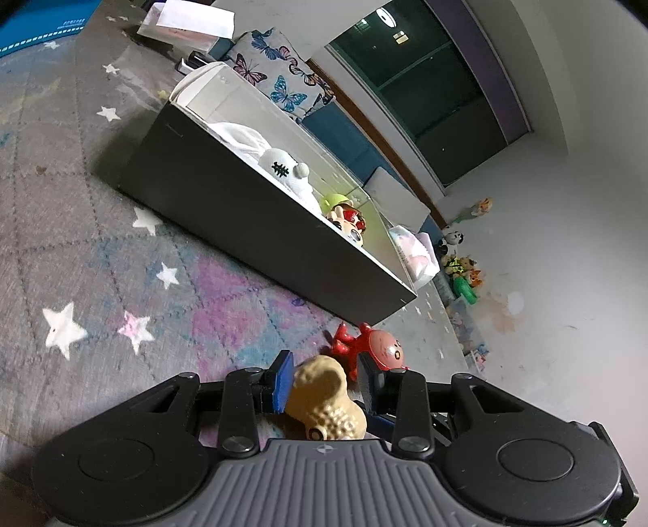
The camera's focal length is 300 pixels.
Query: Does the camera see the point at (401,49) at a greater distance than the point at (184,288)?
A) No
B) Yes
Result: B
Query: Tell me the distance from the viewpoint to the point at (398,303).
A) 30.5 centimeters
B) 50.7 centimeters
Result: A
Query: Compute the depth of the point at (510,129) in camera coordinates.
A) 259.3 centimeters
B) 518.3 centimeters
Result: A
Query: Okay, how far behind the point at (111,282) does the point at (438,217) sit?
A) 156.2 centimeters
B) 496.7 centimeters
C) 278.5 centimeters
Result: C
